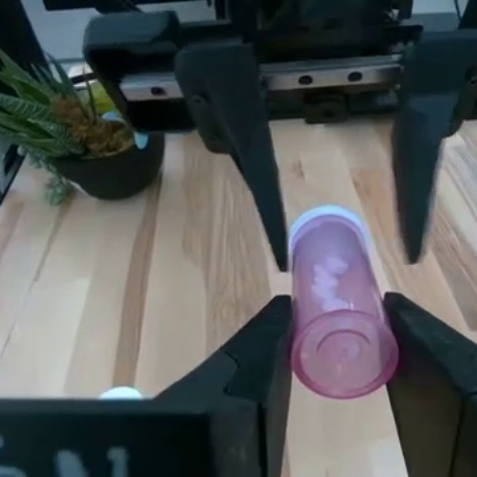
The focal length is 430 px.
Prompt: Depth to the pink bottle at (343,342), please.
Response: Somewhere near 8.8cm.

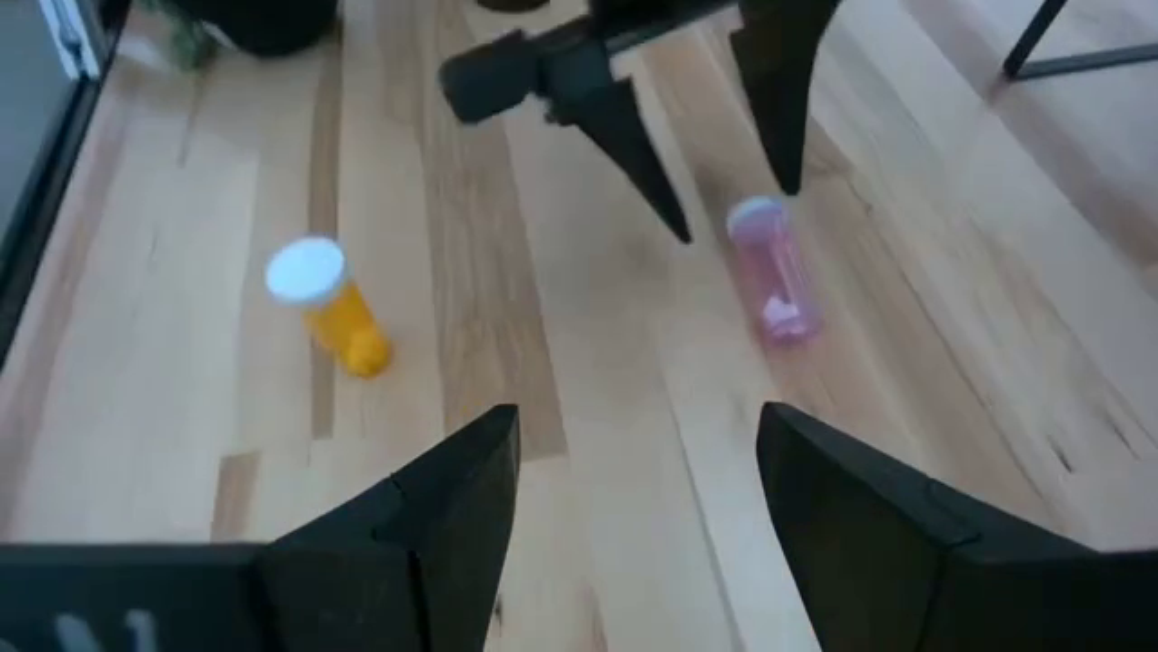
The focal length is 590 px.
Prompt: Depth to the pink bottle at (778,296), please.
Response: Somewhere near 25.5cm.

